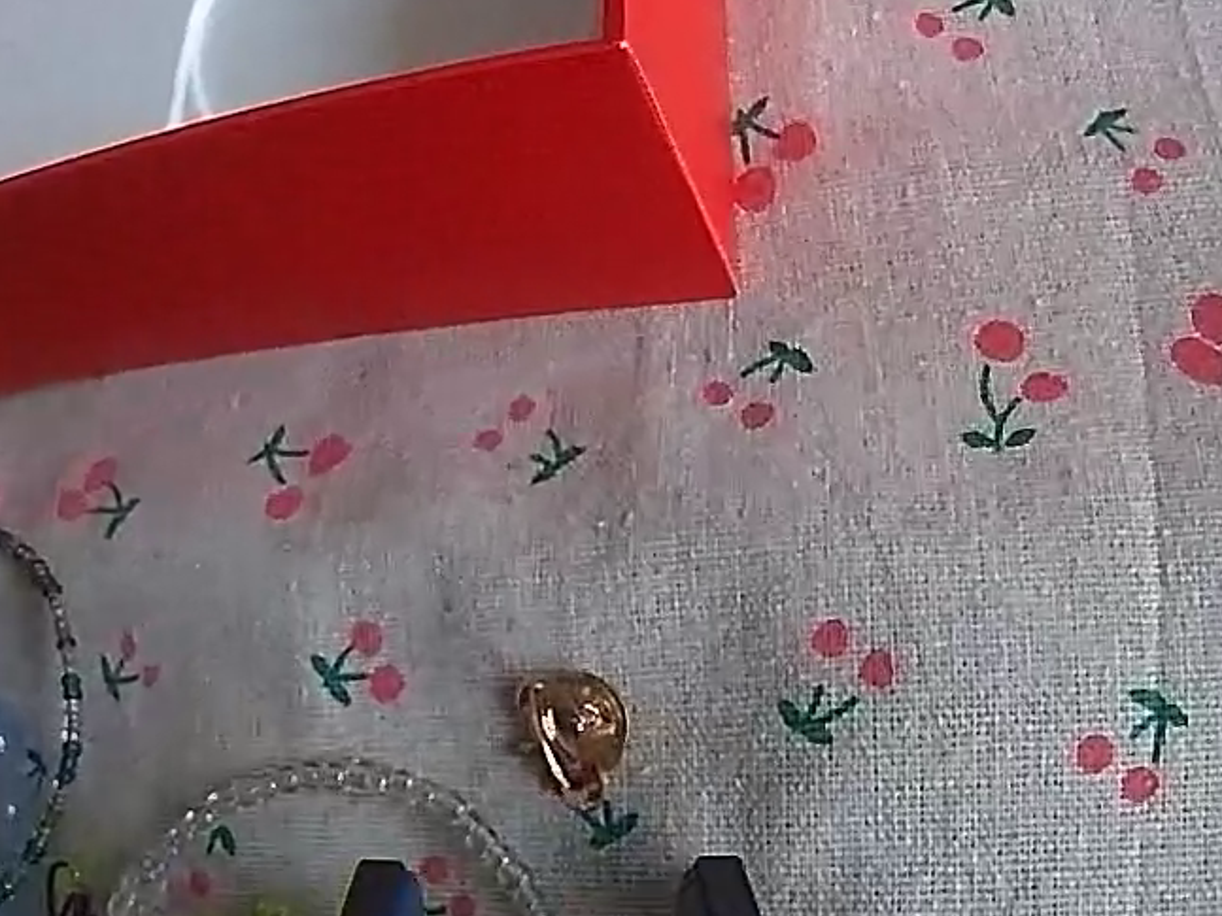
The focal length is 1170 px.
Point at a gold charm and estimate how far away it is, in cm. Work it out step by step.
Location: (573, 722)
Opposite edges: (556, 673), (604, 788)
Span in pixels = sqrt((604 - 556)**2 + (788 - 673)**2) = 125 px
Actual span ~ 1.5 cm
Depth = focal length * actual span / span in pixels = 1170 * 1.5 / 125 = 14.0 cm
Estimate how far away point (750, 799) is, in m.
0.129
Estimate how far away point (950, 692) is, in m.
0.123
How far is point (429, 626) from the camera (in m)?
0.143
